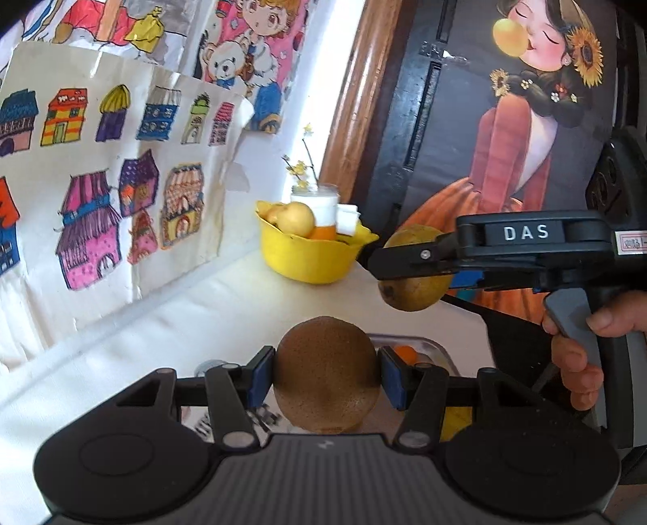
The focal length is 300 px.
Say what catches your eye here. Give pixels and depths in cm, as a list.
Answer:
- brown kiwi (327,373): 11.9 cm
- yellow bowl (311,258): 46.7 cm
- white table (210,307): 39.1 cm

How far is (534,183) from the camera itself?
675 mm

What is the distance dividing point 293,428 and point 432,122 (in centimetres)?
77.5

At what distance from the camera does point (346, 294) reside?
1.706ft

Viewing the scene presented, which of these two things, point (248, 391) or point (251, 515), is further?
point (248, 391)

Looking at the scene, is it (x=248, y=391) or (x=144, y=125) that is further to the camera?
(x=144, y=125)

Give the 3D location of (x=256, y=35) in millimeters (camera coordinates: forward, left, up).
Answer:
(316, 100, 350)

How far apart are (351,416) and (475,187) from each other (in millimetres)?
793

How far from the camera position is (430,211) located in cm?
78.4

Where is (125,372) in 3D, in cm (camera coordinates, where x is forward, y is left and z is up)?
(24.8, 20.6, -9.6)

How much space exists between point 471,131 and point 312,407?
81.8 cm

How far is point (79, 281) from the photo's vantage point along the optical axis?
0.722 feet

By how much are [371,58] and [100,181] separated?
0.532m

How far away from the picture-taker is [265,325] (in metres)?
0.390

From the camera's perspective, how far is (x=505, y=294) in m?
0.822

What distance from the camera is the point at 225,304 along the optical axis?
16.04 inches

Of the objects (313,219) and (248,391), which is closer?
(248,391)

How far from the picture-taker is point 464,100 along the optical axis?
0.640 meters
